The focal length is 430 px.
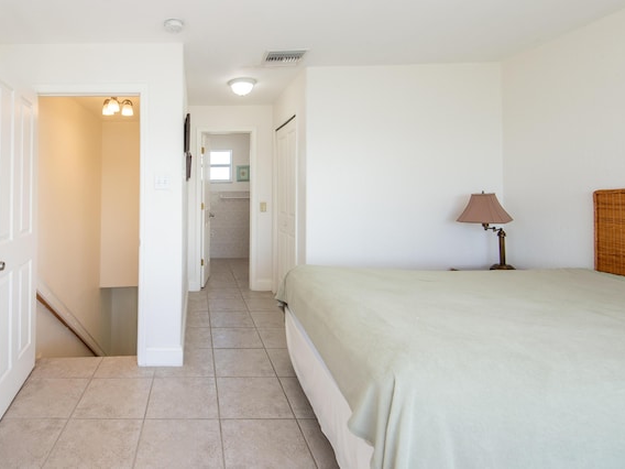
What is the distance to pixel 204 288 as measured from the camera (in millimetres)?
5390

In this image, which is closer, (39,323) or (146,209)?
(146,209)

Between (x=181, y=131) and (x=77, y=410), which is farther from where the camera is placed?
(x=181, y=131)

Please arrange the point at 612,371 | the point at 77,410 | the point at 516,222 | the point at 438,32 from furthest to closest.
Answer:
the point at 516,222, the point at 438,32, the point at 77,410, the point at 612,371

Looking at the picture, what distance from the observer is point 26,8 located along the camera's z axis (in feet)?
7.86

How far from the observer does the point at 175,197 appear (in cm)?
300

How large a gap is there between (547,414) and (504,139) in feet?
10.1

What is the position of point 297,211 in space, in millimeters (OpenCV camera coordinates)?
(-138, -210, 4004)

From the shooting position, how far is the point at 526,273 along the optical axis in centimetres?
264

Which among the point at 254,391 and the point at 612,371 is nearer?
the point at 612,371

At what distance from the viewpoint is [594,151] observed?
9.08ft

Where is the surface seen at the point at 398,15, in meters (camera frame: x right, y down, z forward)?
(0.53, -1.33, 2.62)

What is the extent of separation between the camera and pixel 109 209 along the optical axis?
216 inches

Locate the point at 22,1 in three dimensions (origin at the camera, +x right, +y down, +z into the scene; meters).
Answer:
(-1.56, -1.26, 2.33)

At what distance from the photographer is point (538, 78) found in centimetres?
323

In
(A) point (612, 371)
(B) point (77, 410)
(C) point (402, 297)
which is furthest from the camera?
(B) point (77, 410)

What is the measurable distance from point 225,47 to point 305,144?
3.26ft

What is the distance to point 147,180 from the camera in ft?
9.74

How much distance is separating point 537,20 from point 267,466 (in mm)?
2998

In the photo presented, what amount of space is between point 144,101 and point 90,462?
2.20 m

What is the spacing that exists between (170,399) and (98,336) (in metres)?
3.48

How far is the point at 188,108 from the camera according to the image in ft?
16.7

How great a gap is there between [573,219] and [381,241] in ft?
4.65
